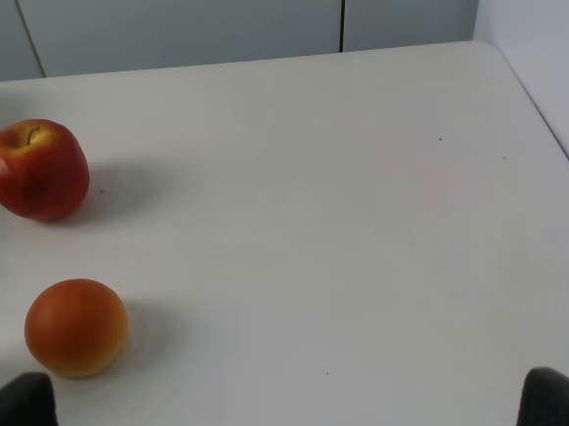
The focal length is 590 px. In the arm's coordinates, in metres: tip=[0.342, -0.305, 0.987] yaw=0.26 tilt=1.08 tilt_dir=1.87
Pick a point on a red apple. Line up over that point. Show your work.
Red apple: pixel (37, 170)
Going straight down, the gripper lands: below the image
Offset right in the image ≈ -0.190 m
Offset up in the image ≈ 0.293 m
Image right, in the arm's axes = (cos(yaw), sin(yaw)) = (cos(0.26), sin(0.26)) = (0.966, 0.257)
Image up, in the arm's axes = (-sin(yaw), cos(yaw)) = (-0.257, 0.966)
Move = offset right × image right + offset up × image up = -0.190 × (0.966, 0.257) + 0.293 × (-0.257, 0.966) = (-0.259, 0.234) m
New position = tip + move = (0.342, -0.305) + (-0.259, 0.234) = (0.083, -0.071) m
Length of the move = √((-0.259)² + 0.234²) = 0.349 m
Lined up to begin with (within 0.02 m)? 0.349 ≥ 0.02, so no
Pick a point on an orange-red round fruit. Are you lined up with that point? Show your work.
Orange-red round fruit: pixel (75, 326)
Going straight down, the gripper lands: below the image
Offset right in the image ≈ -0.135 m
Offset up in the image ≈ 0.150 m
Image right, in the arm's axes = (cos(yaw), sin(yaw)) = (cos(0.26), sin(0.26)) = (0.966, 0.257)
Image up, in the arm's axes = (-sin(yaw), cos(yaw)) = (-0.257, 0.966)
Move = offset right × image right + offset up × image up = -0.135 × (0.966, 0.257) + 0.150 × (-0.257, 0.966) = (-0.169, 0.110) m
New position = tip + move = (0.342, -0.305) + (-0.169, 0.110) = (0.173, -0.195) m
Length of the move = √((-0.169)² + 0.110²) = 0.202 m
Lined up (within 0.02 m)? 0.202 ≥ 0.02, so no
